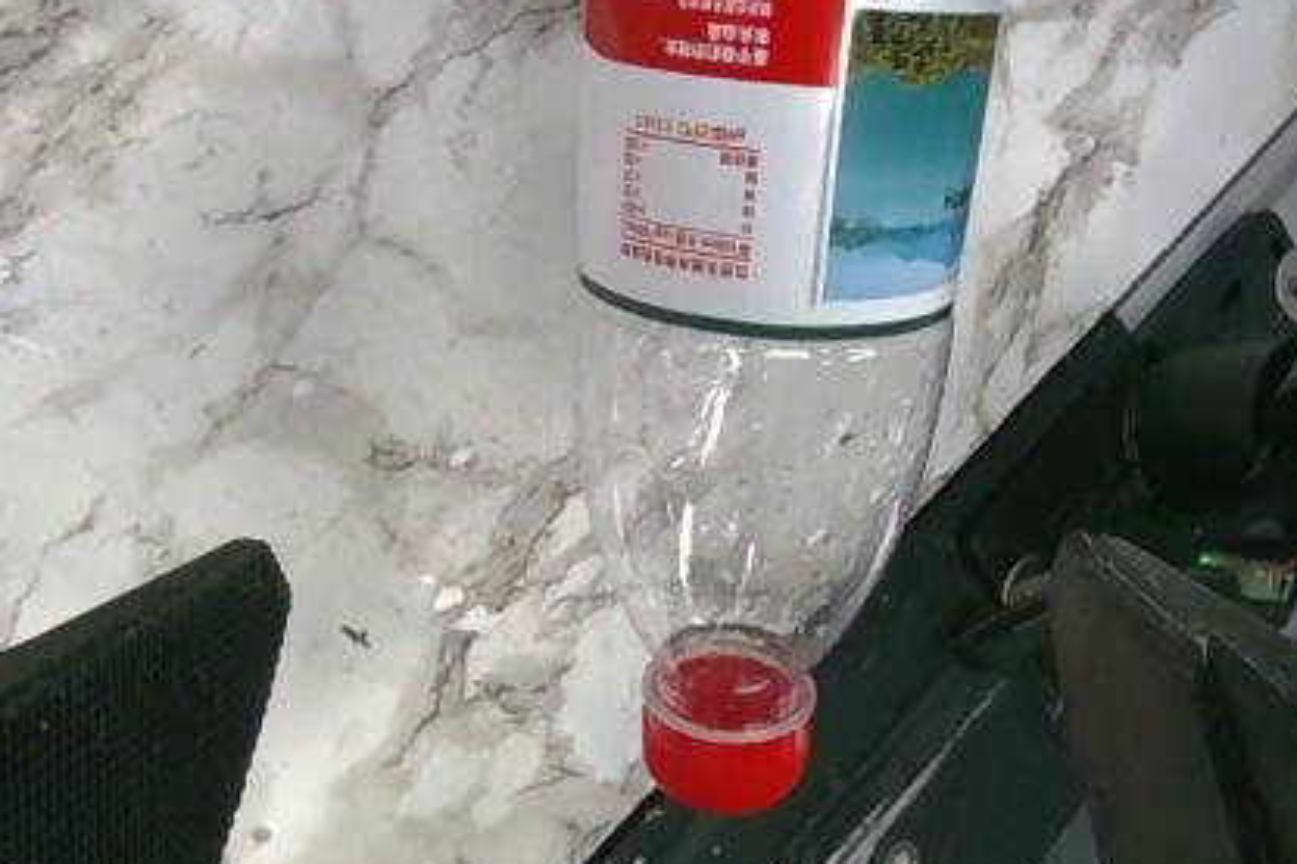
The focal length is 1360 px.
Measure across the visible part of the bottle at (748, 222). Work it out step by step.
Real size ≈ 5.9 cm
Endpoints: (577, 217), (964, 229)
Size in pixels = √((964 − 577)² + (229 − 217)²) = 387 px
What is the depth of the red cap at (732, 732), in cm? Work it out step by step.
Real size ≈ 3.1 cm
Endpoints: (642, 725), (810, 739)
Size in pixels = √((810 − 642)² + (739 − 725)²) = 169 px
Depth = focal length × real size ÷ size in pixels = 1360 × 3.1 ÷ 169 = 24.9 cm
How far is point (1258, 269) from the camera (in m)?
0.520
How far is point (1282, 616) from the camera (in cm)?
51.7
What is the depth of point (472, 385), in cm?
36.8
